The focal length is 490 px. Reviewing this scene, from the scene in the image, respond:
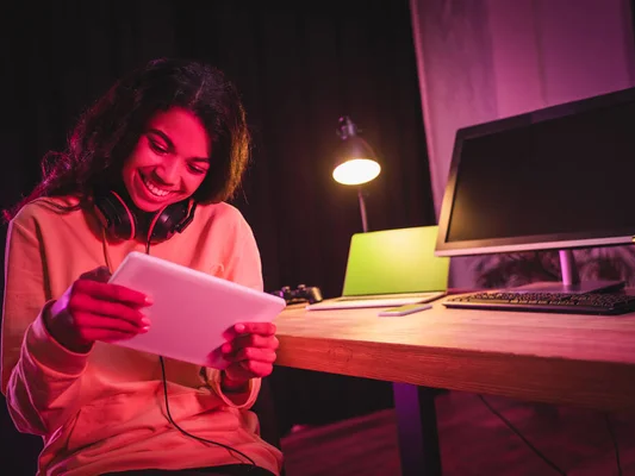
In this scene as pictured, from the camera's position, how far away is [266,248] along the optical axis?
8.25 feet

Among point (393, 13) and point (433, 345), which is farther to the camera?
point (393, 13)

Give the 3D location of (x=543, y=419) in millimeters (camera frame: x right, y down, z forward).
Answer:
(1109, 891, 2434)

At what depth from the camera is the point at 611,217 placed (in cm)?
106

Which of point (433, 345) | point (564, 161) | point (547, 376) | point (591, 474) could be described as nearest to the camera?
point (547, 376)

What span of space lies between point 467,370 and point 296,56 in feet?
7.90

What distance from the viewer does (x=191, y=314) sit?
76 centimetres

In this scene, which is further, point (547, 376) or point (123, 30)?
point (123, 30)

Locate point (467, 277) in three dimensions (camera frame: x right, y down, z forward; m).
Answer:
(0.92, 0.24, 3.02)

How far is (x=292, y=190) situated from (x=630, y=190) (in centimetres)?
181

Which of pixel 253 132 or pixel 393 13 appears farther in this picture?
pixel 393 13

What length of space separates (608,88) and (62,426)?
260 cm

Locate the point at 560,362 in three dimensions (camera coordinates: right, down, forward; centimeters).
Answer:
(28, 14, 56)

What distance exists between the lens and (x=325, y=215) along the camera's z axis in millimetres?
2778

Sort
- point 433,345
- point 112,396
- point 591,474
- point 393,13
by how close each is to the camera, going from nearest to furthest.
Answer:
point 433,345 < point 112,396 < point 591,474 < point 393,13

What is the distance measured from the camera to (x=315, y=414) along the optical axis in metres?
2.59

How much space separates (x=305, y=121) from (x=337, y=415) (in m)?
1.63

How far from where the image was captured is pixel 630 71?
2310 mm

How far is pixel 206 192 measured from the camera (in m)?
1.19

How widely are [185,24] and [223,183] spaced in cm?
163

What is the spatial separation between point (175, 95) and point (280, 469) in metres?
0.78

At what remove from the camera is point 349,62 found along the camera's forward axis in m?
2.92

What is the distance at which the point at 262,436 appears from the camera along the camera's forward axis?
952 mm
